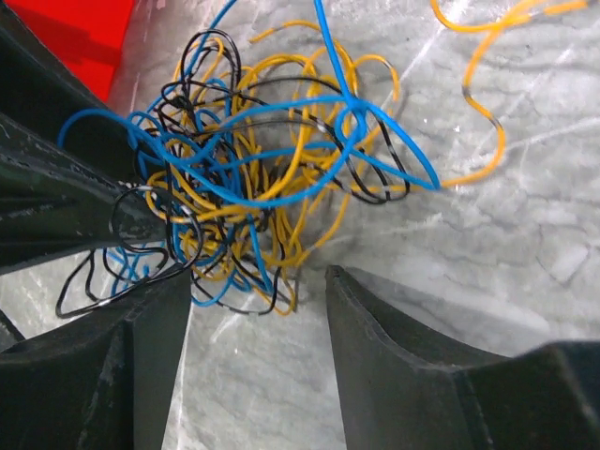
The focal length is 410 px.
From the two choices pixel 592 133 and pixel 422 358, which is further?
pixel 592 133

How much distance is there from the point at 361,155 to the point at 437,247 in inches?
1.56

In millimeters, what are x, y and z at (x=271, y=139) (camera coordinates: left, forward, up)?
(12, 169, 36)

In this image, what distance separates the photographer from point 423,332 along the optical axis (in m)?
0.086

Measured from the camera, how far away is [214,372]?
0.192 metres

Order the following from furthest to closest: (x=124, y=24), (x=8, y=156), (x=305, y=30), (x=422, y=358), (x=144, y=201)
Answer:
(x=124, y=24), (x=305, y=30), (x=144, y=201), (x=8, y=156), (x=422, y=358)

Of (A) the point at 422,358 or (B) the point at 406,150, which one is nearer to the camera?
(A) the point at 422,358

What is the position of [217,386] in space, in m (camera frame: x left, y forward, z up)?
(0.039, 0.191, -0.077)

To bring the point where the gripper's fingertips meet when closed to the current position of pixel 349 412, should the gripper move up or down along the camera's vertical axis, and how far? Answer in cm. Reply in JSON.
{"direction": "down", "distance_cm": 3.1}

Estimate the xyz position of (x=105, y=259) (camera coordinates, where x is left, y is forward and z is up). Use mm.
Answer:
(117, 236, -21)

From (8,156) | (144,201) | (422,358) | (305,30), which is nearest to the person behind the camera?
(422,358)

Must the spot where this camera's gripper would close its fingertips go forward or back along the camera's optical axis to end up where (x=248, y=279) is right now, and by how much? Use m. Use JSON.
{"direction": "forward", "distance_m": 0.026}

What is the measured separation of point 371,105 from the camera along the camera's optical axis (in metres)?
0.135

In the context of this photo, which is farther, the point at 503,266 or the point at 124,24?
the point at 124,24

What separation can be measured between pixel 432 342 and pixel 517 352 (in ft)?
0.200

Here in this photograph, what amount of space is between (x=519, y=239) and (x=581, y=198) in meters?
0.019

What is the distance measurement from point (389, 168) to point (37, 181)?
4.34 inches

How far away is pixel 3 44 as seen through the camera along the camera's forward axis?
11.9 cm

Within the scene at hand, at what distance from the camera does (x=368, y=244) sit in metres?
0.148

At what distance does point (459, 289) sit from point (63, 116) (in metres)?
0.148

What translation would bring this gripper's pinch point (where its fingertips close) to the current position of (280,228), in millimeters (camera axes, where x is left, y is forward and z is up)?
(-8, 11, 17)

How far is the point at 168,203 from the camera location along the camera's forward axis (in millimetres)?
139

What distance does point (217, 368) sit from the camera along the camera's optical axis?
0.191 metres

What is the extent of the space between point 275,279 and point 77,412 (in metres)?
0.106

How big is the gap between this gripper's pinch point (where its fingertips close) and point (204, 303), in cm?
5.5

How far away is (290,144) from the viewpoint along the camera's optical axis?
0.165 metres

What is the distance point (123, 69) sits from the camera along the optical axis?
8.89 inches
